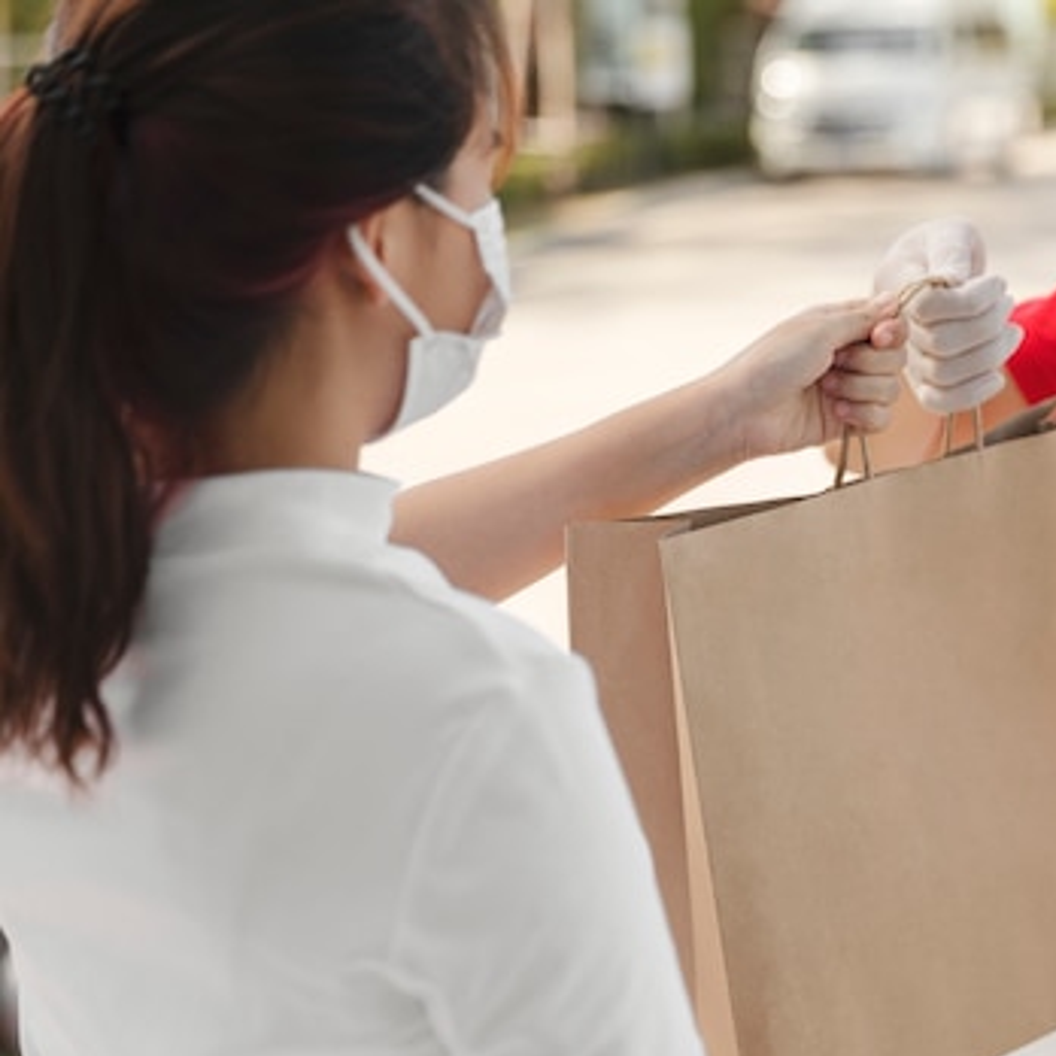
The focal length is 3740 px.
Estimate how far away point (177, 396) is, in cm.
155.9
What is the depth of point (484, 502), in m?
1.972
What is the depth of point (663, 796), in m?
1.840
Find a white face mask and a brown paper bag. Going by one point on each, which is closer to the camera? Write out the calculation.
White face mask: pixel (432, 344), depth ≈ 164.6 cm
Brown paper bag: pixel (902, 760), depth ≈ 185.2 cm
Depths: 164.6 < 185.2
Closer to the camera: white face mask
